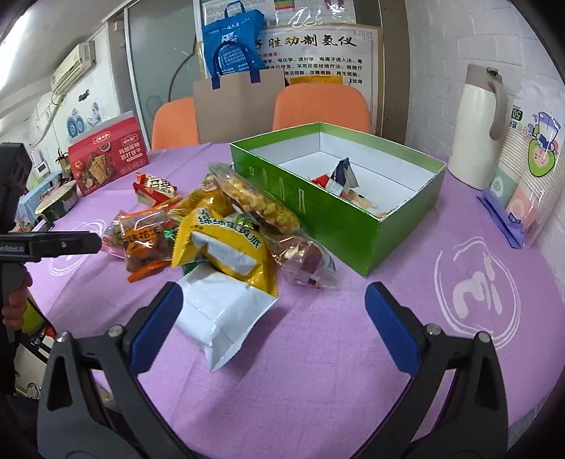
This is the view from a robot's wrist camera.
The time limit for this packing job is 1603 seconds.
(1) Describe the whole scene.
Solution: A purple-covered table holds a pile of colorful snack packages beside an open green box with a white interior and a few items inside. Black gripper fingers reach in from the bottom edge, and a white jug stands at the back right. Behind the table are orange chairs, shopping bags and a board with Chinese writing.
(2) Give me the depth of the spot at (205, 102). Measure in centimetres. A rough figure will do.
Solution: 84 cm
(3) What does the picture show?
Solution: A robot gripper faces a pile of snack packages next to an open green box on a purple-covered table.
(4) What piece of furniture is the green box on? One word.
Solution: Table
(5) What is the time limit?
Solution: 1603 seconds
